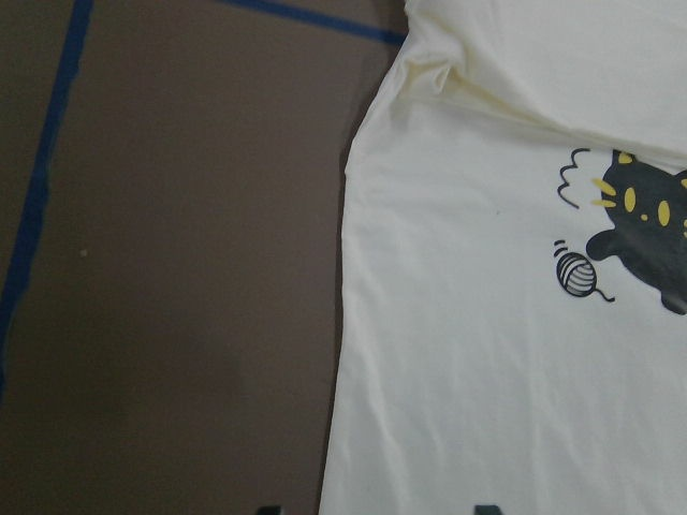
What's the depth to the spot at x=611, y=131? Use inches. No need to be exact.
Maybe 14 in.

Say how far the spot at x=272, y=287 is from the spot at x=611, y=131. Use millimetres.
It comes to 278 mm.

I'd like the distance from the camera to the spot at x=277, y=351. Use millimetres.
It's 260 mm away.

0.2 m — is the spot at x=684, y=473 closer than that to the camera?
no

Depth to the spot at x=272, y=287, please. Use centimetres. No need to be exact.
Estimated at 27 cm.

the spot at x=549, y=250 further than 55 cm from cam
no

